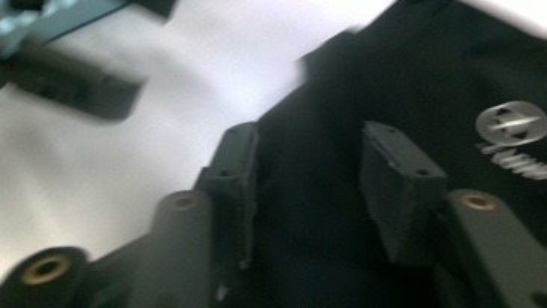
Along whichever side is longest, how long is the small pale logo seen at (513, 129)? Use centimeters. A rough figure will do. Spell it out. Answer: Four centimetres
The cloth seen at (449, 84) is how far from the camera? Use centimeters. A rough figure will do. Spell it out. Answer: Nineteen centimetres
